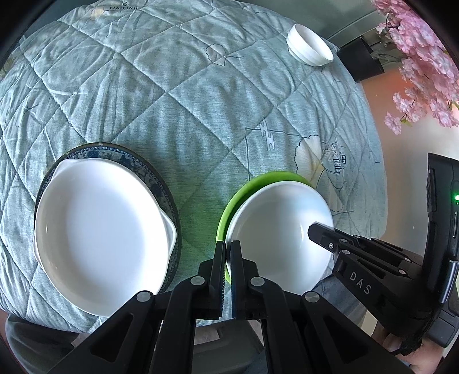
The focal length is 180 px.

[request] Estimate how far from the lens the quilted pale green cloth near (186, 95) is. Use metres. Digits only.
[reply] 0.173
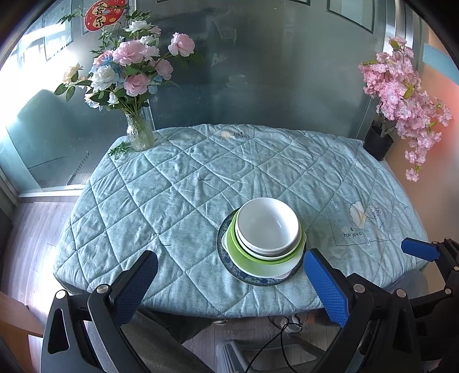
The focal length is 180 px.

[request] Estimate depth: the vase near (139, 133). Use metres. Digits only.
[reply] 0.504
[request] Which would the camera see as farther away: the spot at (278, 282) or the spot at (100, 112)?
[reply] spot at (100, 112)
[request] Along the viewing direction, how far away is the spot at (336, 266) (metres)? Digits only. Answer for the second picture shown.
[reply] 0.300
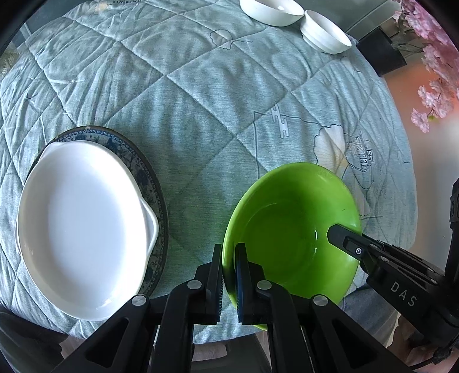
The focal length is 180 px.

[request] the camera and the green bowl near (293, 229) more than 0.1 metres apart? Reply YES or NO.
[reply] YES
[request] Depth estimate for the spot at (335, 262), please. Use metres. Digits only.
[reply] 0.135
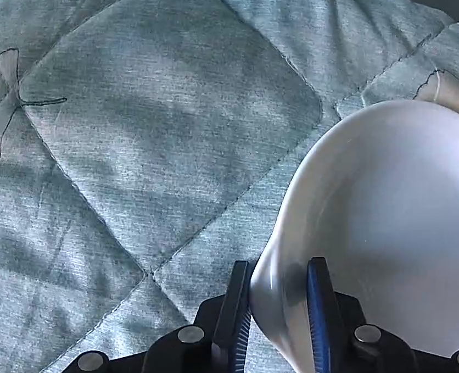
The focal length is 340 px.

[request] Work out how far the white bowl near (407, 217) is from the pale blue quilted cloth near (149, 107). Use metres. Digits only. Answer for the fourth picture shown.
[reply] 0.100
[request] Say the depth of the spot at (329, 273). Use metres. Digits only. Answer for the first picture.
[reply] 0.261
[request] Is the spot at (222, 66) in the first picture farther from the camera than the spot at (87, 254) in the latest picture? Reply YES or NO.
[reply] YES
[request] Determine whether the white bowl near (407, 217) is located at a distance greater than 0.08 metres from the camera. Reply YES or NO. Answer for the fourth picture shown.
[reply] YES
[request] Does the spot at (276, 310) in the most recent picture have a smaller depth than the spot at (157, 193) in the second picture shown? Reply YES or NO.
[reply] YES
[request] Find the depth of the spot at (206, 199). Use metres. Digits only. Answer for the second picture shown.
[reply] 0.409
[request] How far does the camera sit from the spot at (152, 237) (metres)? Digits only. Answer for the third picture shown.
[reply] 0.112
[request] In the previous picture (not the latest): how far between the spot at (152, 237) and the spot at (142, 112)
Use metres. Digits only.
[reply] 0.115
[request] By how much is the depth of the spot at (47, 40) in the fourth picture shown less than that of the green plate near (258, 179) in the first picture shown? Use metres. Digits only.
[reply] 0.034
